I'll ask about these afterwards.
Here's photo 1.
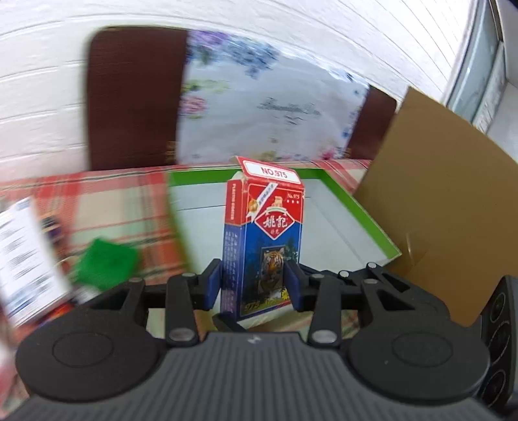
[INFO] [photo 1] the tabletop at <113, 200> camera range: 0.32 m
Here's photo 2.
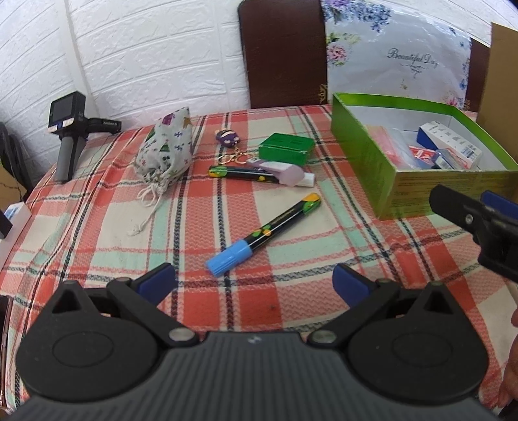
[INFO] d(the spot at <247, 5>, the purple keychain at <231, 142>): 0.29 m
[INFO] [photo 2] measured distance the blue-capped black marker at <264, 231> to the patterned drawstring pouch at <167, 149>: 0.16 m
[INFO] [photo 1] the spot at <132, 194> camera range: 0.34 m
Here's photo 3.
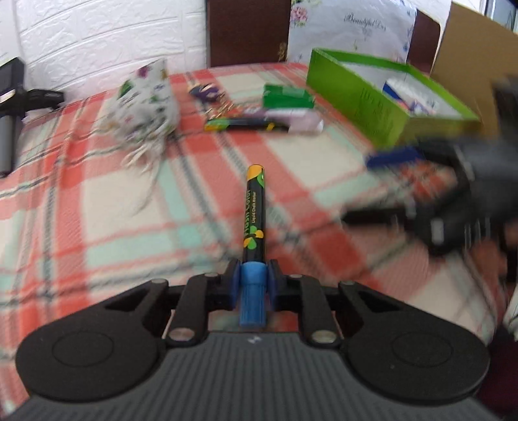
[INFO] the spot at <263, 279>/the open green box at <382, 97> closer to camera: the spot at <263, 279>
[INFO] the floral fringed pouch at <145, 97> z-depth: 0.21 m
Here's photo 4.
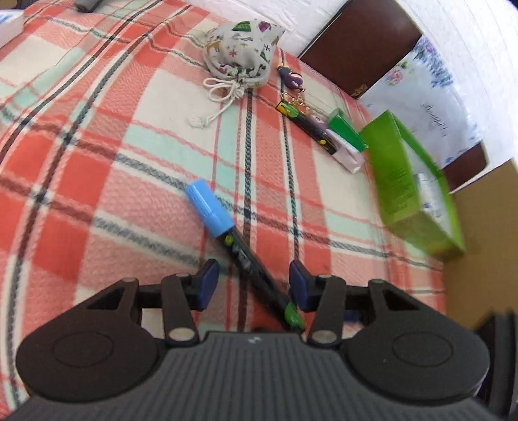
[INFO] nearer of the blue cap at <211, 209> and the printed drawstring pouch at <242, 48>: the blue cap
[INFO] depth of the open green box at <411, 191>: 0.27 m
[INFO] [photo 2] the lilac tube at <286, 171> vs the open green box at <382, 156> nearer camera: the open green box
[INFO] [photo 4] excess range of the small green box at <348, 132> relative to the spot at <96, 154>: 0.14 m
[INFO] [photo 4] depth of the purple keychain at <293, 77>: 0.31 m
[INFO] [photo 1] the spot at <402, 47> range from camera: 0.51 m
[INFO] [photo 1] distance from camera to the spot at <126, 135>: 0.36 m
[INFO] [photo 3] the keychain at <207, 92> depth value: 0.30 m
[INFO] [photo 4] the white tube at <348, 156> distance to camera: 0.28 m
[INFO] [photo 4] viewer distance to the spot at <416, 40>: 0.33 m
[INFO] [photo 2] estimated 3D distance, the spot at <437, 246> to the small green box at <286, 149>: 0.21 m
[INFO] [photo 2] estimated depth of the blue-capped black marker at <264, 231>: 0.22 m
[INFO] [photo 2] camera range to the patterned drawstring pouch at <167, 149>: 0.29 m
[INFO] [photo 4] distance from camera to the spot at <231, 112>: 0.23 m
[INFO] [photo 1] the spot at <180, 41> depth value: 0.30 m
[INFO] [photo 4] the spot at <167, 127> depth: 0.18 m
